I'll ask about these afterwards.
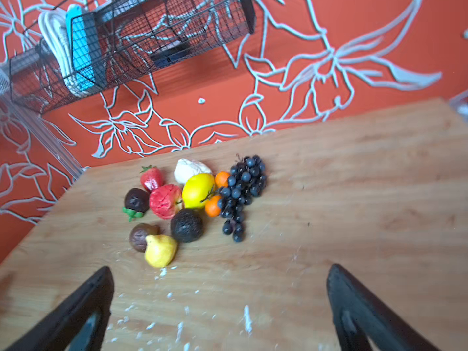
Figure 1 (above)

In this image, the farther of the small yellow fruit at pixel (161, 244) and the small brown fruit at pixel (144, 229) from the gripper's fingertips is the small brown fruit.
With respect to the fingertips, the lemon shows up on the left side of the frame.
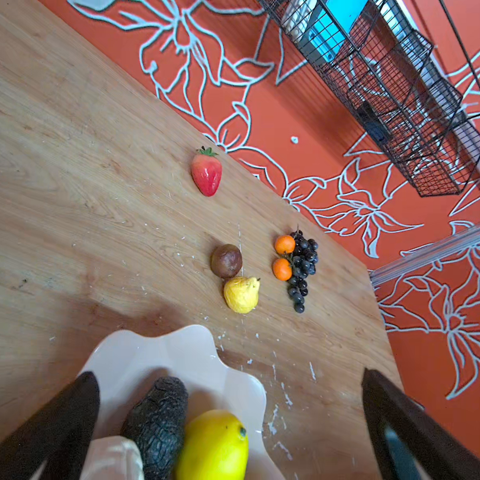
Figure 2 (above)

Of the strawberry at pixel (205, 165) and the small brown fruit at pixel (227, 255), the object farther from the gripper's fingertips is the strawberry.
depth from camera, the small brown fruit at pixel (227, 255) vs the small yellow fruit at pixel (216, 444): farther
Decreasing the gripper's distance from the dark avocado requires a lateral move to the left.
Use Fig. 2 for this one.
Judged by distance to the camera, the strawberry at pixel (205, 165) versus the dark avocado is farther.
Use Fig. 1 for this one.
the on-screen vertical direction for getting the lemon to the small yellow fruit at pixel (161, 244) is down
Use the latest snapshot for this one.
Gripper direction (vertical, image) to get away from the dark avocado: up.
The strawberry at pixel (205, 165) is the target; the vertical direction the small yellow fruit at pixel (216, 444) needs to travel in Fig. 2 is up.
